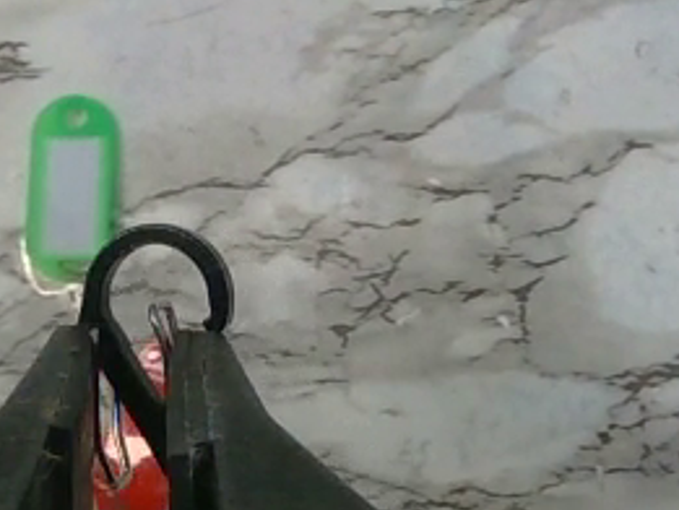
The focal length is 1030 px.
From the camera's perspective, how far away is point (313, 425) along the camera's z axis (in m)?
0.246

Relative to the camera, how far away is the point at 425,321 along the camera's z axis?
241mm

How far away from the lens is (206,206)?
25.3 centimetres

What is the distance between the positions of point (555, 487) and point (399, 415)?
0.037 m

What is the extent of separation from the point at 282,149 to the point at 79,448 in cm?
15.3

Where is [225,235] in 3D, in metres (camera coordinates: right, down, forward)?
(-0.029, -0.005, 0.252)

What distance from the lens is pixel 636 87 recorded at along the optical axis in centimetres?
23.3

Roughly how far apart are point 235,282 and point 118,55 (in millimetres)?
67

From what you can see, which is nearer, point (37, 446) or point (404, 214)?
point (37, 446)

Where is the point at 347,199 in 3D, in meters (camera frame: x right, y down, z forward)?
(0.001, -0.013, 0.246)

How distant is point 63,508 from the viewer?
9.1 cm

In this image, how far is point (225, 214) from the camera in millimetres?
252

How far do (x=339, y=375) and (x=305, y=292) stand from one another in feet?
0.069

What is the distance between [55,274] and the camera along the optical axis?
253 mm

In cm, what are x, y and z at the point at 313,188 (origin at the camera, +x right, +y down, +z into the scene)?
(-0.7, -1.6, 24.8)

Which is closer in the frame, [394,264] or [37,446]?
[37,446]

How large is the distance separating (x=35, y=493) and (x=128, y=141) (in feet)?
0.602

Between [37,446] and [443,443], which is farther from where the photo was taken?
[443,443]

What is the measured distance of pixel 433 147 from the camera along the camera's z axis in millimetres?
242

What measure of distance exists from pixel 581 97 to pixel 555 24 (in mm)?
18

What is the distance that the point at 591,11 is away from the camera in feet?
0.773
